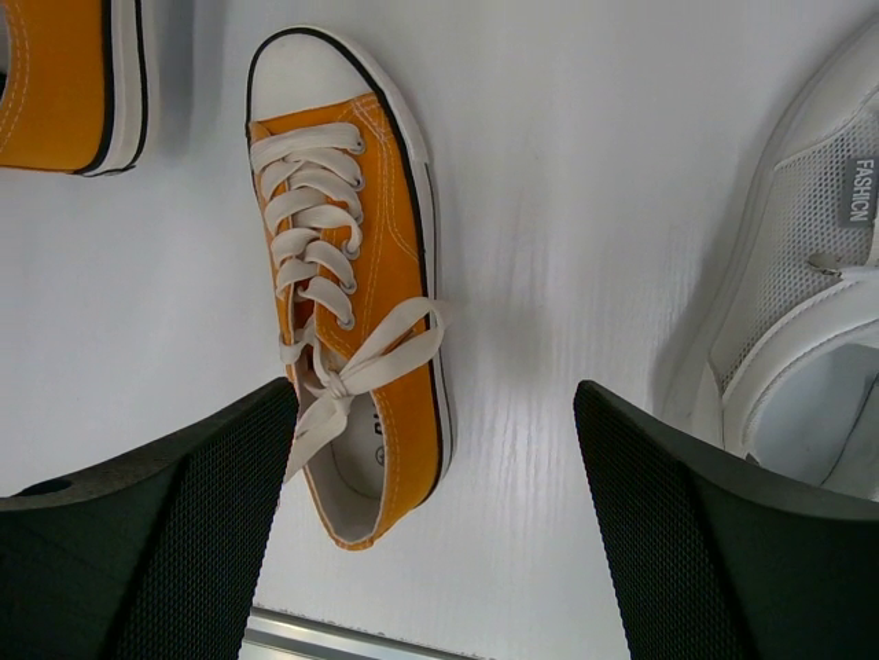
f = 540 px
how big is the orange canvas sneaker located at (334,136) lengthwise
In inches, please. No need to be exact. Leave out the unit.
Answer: 9
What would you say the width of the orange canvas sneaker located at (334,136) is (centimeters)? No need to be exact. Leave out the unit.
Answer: 8
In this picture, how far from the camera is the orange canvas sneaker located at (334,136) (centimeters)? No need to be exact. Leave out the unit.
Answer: 24
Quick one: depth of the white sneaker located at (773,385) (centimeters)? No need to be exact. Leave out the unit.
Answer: 19
